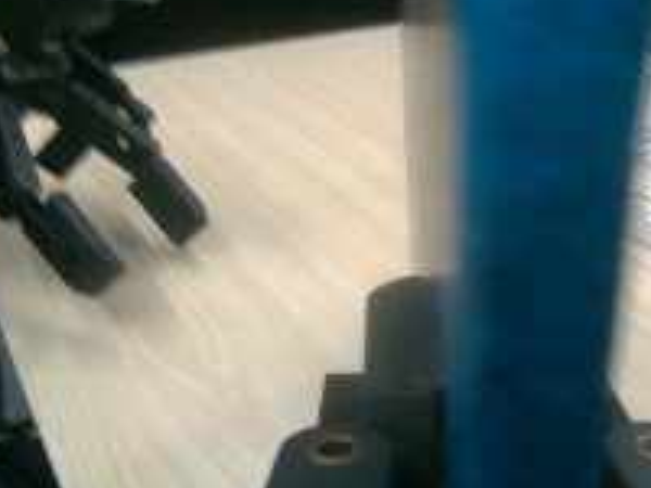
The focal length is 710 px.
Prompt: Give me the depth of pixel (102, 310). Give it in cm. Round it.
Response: 32 cm

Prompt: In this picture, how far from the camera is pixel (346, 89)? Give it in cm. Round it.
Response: 56 cm

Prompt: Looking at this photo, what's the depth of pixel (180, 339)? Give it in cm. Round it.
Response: 30 cm

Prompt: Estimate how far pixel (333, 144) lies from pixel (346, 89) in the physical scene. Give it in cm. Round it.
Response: 11 cm

